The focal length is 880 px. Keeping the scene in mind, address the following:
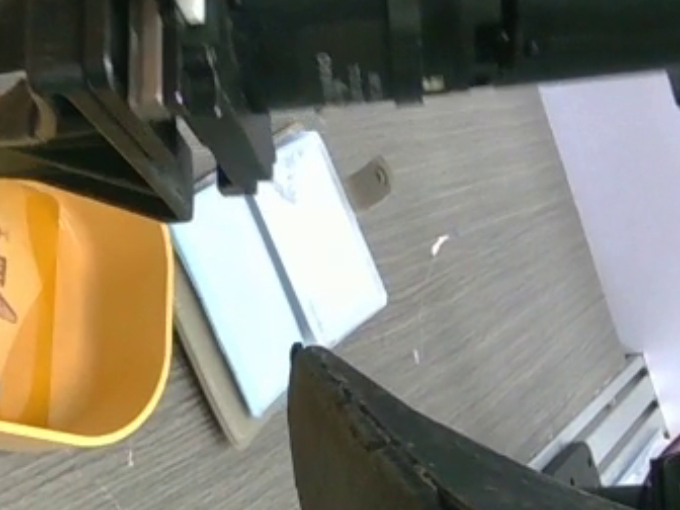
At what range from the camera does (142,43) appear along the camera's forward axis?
0.165m

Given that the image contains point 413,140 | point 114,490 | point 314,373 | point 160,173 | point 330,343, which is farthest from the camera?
point 413,140

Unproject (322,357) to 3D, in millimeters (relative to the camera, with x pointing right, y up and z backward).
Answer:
(-3, -15, -131)

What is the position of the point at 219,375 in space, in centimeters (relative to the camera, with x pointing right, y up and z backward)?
(-5.0, -4.9, -35.8)

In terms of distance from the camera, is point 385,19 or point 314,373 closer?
point 314,373

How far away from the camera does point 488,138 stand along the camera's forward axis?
2.273 ft

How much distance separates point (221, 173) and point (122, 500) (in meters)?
0.147

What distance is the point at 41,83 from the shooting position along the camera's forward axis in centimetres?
15.9

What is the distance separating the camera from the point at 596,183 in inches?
32.87

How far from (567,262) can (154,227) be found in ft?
1.751

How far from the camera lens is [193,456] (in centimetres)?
34.8

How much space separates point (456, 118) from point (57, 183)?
43.8 cm

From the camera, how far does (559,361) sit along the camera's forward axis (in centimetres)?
70.0

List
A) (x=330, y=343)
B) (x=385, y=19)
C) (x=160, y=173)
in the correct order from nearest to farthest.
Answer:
(x=385, y=19) < (x=160, y=173) < (x=330, y=343)

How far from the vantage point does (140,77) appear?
0.538 feet

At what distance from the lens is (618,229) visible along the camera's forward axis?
83.7 centimetres

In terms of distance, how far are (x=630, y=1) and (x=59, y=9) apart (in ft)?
0.355

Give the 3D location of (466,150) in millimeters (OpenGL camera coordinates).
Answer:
(84, 73, -649)

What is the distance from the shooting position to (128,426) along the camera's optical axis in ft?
0.876

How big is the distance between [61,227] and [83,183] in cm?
6.5

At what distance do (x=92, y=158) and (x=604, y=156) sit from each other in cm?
66.4

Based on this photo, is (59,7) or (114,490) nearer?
(59,7)

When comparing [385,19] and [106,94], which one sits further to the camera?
[385,19]
